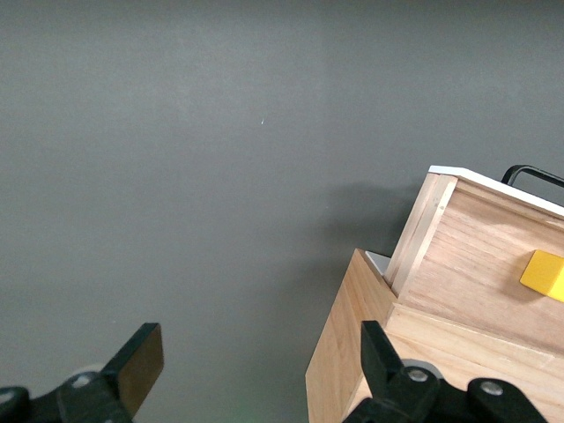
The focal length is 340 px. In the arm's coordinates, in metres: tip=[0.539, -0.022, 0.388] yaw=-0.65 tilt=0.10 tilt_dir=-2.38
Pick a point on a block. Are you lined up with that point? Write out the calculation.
Block: at (543, 275)
Going straight down, the gripper lands at: (282, 208)
Error right in the image ~ 0.322 m
Error up in the image ~ -0.063 m
Image right, in the arm's axes = (cos(yaw), sin(yaw)) = (cos(-0.65), sin(-0.65)) = (0.796, -0.605)
Image up, in the arm's axes = (-sin(yaw), cos(yaw)) = (0.605, 0.796)
Move = error right * image right + error up * image up = 0.322 * (0.796, -0.605) + (-0.063) * (0.605, 0.796) = (0.218, -0.245) m
New position = tip + move = (0.539, -0.022) + (0.218, -0.245) = (0.757, -0.267) m
Length of the move = sqrt(0.218**2 + (-0.245)**2) = 0.328 m
Lined up (within 0.02 m)? 0.328 >= 0.02, so no
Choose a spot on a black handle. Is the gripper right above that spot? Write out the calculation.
Black handle: at (514, 171)
Going straight down, the gripper lands at: (282, 208)
Error right in the image ~ 0.276 m
Error up in the image ~ 0.064 m
Image right, in the arm's axes = (cos(yaw), sin(yaw)) = (cos(-0.65), sin(-0.65)) = (0.796, -0.605)
Image up, in the arm's axes = (-sin(yaw), cos(yaw)) = (0.605, 0.796)
Move = error right * image right + error up * image up = 0.276 * (0.796, -0.605) + 0.064 * (0.605, 0.796) = (0.258, -0.116) m
New position = tip + move = (0.539, -0.022) + (0.258, -0.116) = (0.797, -0.138) m
Length of the move = sqrt(0.258**2 + (-0.116)**2) = 0.283 m
Lined up (within 0.02 m)? 0.283 >= 0.02, so no
